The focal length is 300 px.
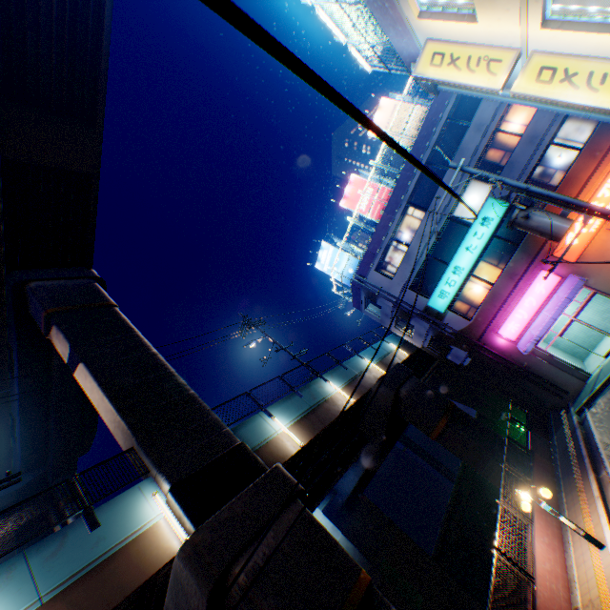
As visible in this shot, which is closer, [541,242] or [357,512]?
[541,242]

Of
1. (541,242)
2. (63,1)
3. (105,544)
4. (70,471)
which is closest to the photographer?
(105,544)

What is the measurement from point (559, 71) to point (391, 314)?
18.2 m

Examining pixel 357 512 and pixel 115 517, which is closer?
pixel 115 517

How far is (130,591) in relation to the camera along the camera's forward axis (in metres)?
7.77

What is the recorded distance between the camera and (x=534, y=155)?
17406mm

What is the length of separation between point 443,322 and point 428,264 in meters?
4.31

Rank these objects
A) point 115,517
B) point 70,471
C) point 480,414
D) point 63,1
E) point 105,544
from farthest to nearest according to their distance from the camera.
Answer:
point 480,414 > point 70,471 > point 63,1 > point 115,517 > point 105,544

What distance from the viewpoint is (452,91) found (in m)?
10.6

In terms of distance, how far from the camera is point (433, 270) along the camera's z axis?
21984mm

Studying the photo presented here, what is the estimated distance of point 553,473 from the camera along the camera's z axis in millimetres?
14422

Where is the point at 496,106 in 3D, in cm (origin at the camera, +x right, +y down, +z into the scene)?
(1135, -1180, 1811)

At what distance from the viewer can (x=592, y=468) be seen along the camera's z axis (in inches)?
482

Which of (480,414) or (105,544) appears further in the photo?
(480,414)

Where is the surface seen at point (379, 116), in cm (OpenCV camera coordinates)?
(586, -1474, 2389)

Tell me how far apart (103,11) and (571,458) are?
29577mm

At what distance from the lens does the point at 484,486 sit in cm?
3119

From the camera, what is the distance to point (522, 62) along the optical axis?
316 inches

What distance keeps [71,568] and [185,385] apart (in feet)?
21.7

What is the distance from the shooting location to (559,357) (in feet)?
59.9

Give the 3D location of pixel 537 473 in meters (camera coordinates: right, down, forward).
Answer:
(10.65, 7.72, 13.99)

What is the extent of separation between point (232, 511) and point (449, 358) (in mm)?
19247

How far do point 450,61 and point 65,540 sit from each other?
16705mm
